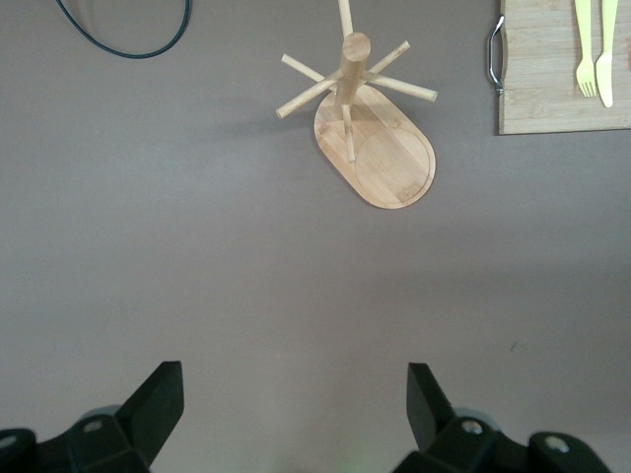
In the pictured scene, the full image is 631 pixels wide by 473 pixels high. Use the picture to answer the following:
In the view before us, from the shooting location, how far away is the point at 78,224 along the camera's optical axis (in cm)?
64.0

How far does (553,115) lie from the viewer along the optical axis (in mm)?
591

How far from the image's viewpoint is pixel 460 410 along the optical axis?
26.51 inches

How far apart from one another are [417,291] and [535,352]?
236mm

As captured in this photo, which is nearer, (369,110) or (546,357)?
(369,110)

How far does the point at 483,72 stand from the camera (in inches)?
23.61

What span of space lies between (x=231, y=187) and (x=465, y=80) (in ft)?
1.36

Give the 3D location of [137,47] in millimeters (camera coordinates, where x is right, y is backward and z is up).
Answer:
(-288, -602, 307)

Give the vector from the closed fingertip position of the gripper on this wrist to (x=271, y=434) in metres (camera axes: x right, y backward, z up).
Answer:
(-0.075, -0.522, -0.287)

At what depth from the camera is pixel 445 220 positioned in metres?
0.63

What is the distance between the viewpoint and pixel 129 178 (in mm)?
629

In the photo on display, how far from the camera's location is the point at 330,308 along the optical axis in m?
0.65

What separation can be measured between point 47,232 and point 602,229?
0.93 m

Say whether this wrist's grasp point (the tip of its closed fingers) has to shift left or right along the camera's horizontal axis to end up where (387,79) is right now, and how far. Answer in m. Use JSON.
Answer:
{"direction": "right", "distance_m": 0.079}

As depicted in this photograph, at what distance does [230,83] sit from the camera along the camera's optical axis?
1.992 ft

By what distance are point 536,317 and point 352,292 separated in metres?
0.32

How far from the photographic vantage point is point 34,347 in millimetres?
670

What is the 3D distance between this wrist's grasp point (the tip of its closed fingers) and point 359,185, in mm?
482

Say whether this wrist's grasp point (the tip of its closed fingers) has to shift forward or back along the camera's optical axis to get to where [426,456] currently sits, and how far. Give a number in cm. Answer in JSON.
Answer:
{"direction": "back", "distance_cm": 7.8}

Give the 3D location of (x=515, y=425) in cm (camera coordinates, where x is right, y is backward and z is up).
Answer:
(35.0, -67.5, -32.9)

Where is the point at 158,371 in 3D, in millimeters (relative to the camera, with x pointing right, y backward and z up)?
(-59, -139, -48)

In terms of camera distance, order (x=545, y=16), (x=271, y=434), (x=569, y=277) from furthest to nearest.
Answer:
(x=271, y=434)
(x=569, y=277)
(x=545, y=16)

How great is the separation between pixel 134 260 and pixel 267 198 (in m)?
0.25

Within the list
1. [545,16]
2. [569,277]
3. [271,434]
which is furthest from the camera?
[271,434]

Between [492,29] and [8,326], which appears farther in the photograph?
[8,326]

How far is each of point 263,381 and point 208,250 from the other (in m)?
0.25

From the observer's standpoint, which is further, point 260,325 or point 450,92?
point 260,325
